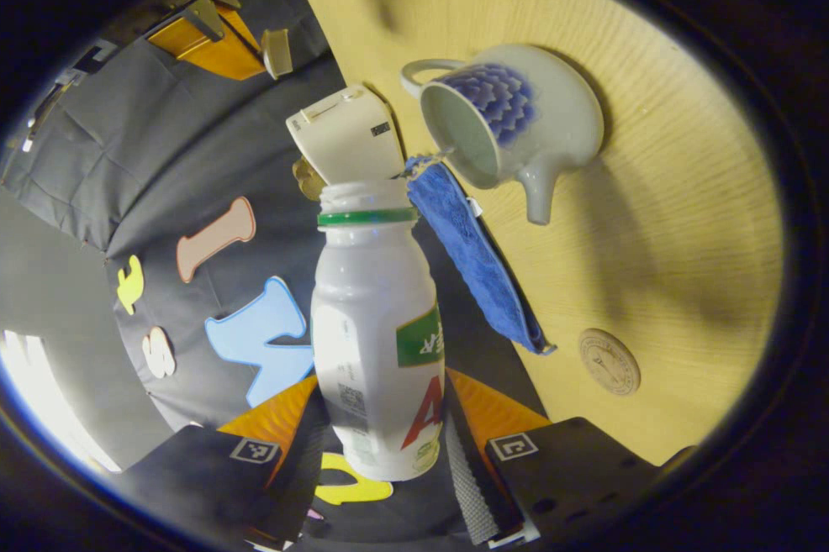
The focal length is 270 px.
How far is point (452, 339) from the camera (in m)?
0.524
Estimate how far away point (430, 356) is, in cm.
10.0
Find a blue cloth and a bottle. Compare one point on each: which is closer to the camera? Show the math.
Blue cloth: pixel (435, 193), depth: about 39.8 cm
Bottle: pixel (375, 318), depth: about 9.1 cm
Compare the depths: 9.1 < 39.8
Closer to the camera: bottle
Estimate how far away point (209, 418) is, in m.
0.602
